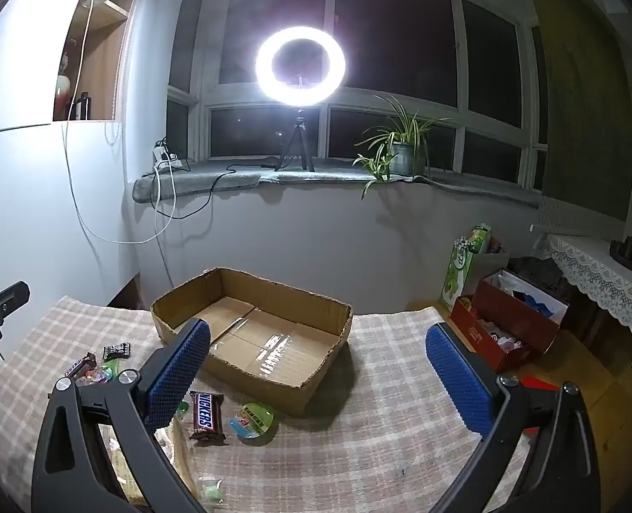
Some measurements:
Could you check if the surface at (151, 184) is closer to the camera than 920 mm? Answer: Yes
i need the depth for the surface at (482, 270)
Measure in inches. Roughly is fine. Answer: 29 in
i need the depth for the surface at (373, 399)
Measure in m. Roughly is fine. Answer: 0.28 m
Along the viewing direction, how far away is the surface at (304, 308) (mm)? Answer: 396 mm
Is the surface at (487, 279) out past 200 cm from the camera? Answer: No
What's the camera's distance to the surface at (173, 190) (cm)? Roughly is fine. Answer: 67 cm
